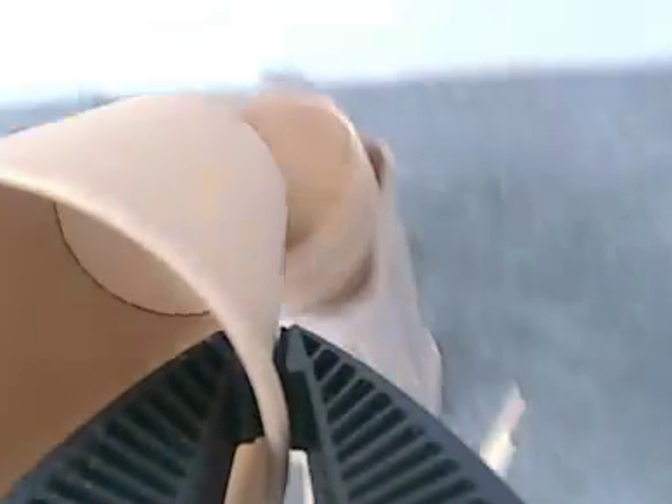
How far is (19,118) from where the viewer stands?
1.891 feet

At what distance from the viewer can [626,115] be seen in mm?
454

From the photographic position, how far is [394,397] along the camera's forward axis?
0.112 meters

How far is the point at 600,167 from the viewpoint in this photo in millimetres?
441

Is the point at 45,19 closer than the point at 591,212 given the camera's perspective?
No

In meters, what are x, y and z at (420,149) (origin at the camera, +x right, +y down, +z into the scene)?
(0.052, -0.063, 0.478)

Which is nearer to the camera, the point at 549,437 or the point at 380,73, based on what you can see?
the point at 549,437

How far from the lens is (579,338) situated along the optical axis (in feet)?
1.284

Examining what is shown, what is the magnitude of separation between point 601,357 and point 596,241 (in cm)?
6.6

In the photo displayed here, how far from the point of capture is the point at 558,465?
363 mm

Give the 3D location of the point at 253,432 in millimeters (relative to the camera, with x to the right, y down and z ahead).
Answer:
(-12, 27, 119)

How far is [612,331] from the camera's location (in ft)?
1.276

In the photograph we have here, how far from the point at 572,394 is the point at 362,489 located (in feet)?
1.004

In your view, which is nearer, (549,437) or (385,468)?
(385,468)

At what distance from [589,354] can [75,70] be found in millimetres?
384

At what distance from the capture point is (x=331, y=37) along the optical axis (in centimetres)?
49.0

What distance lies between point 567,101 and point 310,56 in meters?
0.165

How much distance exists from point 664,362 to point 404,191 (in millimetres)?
171

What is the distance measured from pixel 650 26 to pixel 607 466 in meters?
0.258

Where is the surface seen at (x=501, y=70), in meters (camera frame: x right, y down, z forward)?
(0.106, -0.116, 0.495)

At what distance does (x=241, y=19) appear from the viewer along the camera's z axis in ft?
1.588

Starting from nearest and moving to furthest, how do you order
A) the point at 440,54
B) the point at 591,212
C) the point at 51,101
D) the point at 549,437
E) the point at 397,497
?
the point at 397,497
the point at 549,437
the point at 591,212
the point at 440,54
the point at 51,101

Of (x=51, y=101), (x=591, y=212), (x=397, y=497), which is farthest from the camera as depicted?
(x=51, y=101)
